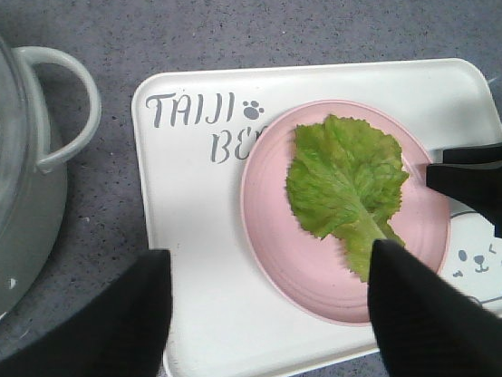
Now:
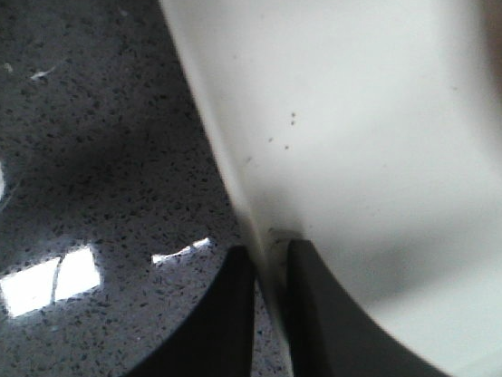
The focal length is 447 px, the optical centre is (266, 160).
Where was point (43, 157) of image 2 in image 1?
[93, 265]
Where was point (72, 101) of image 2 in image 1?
[115, 238]
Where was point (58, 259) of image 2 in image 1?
hidden
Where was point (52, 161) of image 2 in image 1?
[97, 268]
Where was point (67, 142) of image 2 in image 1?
[107, 259]
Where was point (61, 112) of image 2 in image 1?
[108, 243]
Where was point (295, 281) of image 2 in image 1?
on the gripper
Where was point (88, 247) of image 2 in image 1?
hidden
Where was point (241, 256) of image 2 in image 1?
on the gripper
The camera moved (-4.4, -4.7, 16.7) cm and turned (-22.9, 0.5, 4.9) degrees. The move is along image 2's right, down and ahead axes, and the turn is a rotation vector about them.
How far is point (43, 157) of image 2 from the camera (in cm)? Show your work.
Same point in image 1: (93, 265)
Lens distortion: small
Corrected for the turn = (93, 265) rotated by (22.9, -0.5, -4.9) degrees = (94, 98)
Shift in y = 98 − 157 = -59 px
Pixels from centre = 98 − 160 = -62 px
Depth = (focal length × move down − pixels from centre × move ahead) ÷ shift = (447 × (-4.7) − (-62) × 16.7) ÷ (-59) = (-2100.9 − (-1035.4)) ÷ (-59) = -1065.5 ÷ (-59) = 18.1 cm
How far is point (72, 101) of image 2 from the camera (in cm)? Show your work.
Same point in image 1: (115, 238)
Lens distortion: small
Corrected for the turn = (115, 238) rotated by (22.9, -0.5, -4.9) degrees = (109, 70)
Shift in x = 109 − 72 = 37 px
Pixels from centre = 109 − 266 = -157 px
Depth = (focal length × move right − pixels from centre × move ahead) ÷ shift = (447 × (-4.4) − (-157) × 16.7) ÷ 37 = (-1966.8 − (-2621.9)) ÷ 37 = 655.1 ÷ 37 = 17.7 cm
